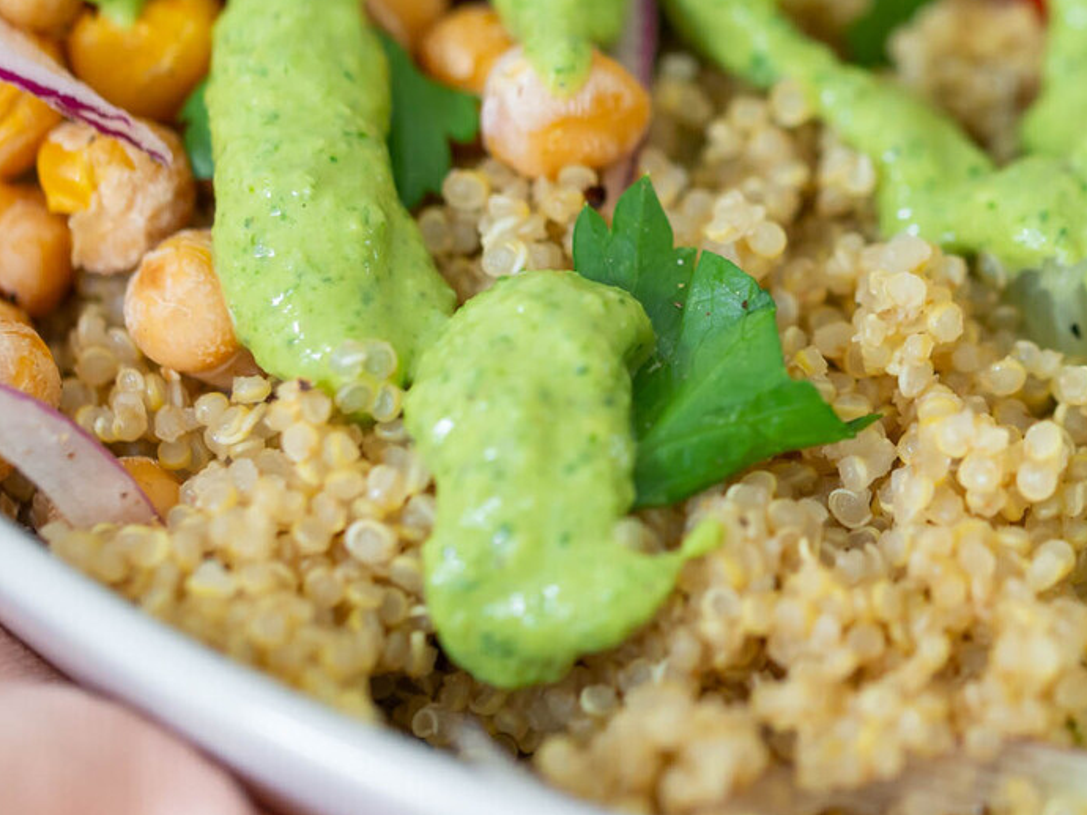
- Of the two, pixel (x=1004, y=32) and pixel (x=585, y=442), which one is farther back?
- pixel (x=1004, y=32)
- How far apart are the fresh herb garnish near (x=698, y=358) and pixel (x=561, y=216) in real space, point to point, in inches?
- 0.6 in
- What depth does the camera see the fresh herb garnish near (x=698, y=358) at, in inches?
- 5.4 in
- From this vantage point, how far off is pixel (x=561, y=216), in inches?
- 5.8 in
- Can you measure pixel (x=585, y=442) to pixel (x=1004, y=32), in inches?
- 2.3 in
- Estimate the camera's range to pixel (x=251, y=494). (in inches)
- 5.2 in
